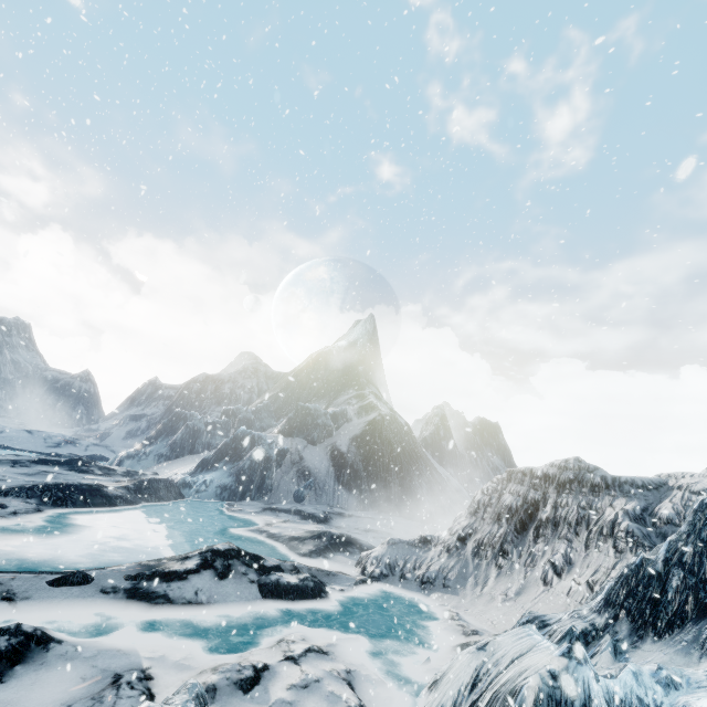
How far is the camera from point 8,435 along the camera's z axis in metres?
49.0

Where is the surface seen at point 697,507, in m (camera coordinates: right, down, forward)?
(8.04, 3.60, 8.26)

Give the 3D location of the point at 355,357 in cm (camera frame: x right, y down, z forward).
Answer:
(29, 67, 6122)

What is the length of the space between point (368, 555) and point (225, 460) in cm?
2133

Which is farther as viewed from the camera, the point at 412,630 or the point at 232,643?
the point at 412,630

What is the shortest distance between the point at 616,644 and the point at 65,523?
60.2 ft

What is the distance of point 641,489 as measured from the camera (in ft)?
39.8

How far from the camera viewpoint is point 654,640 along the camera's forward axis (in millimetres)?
6621

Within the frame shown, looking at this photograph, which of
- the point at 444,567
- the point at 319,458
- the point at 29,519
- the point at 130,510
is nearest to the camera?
the point at 444,567

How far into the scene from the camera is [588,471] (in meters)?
13.3

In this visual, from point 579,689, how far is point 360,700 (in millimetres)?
3210

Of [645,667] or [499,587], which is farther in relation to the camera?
[499,587]

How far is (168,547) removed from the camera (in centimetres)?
1362

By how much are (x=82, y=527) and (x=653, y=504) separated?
21.0 m

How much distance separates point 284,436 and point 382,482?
464 inches

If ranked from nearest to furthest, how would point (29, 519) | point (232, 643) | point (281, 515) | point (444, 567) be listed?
point (232, 643), point (444, 567), point (29, 519), point (281, 515)

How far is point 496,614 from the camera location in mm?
10188

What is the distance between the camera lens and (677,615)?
267 inches

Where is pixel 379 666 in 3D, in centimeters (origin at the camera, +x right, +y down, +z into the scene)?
(52, 632, 713)

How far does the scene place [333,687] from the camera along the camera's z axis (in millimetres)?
5691

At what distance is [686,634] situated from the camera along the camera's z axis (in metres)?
6.42

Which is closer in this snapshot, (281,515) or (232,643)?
(232,643)

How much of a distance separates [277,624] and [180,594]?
7.87ft
